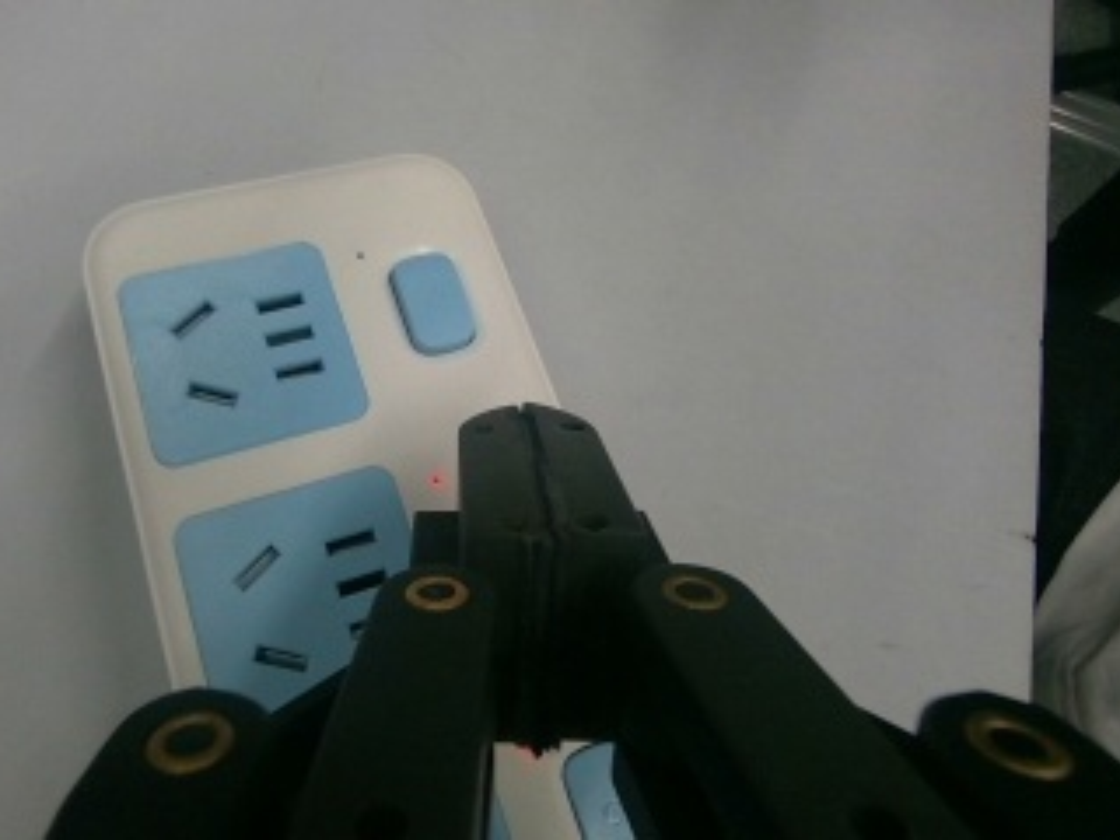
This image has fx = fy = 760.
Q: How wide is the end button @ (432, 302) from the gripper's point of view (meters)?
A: About 0.012 meters.
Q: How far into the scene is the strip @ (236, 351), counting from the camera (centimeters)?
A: About 12.4 centimeters.
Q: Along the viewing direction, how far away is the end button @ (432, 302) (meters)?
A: About 0.132 meters.
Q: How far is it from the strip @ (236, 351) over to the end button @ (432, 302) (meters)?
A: About 0.034 meters.
